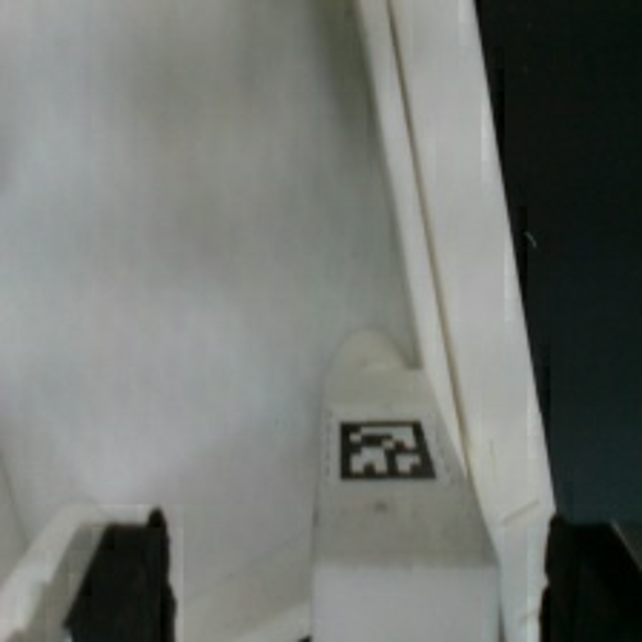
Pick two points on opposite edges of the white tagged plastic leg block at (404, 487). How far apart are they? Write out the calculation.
Actual size ≈ 3.0 cm
Edge pixels: (319, 487), (471, 487)
Apparent size = 471 − 319 = 152 px
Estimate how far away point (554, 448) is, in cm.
16.4
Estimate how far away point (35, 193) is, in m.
0.157
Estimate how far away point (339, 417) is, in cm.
11.7
